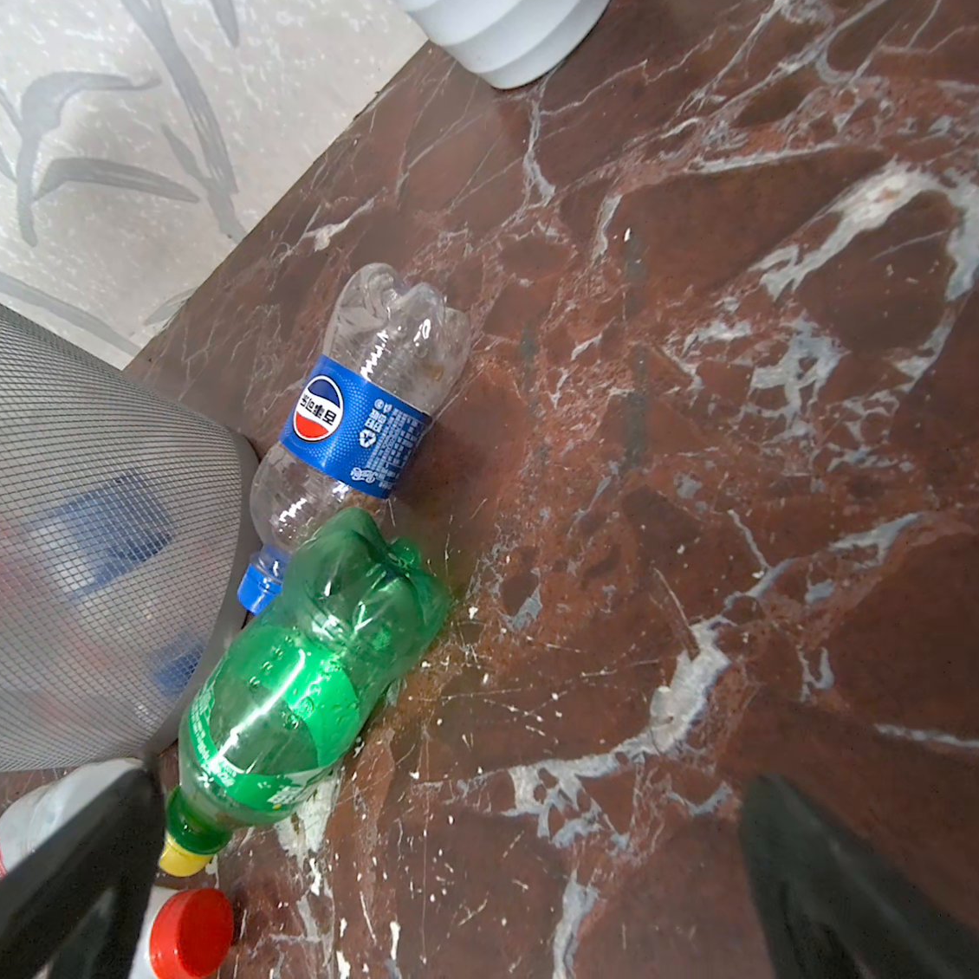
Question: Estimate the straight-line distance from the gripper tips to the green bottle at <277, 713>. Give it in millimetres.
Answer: approximately 136 mm

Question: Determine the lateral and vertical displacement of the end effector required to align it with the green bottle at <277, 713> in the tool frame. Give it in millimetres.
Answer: 58 mm left and 83 mm down

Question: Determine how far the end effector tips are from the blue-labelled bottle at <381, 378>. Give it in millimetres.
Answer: approximately 171 mm

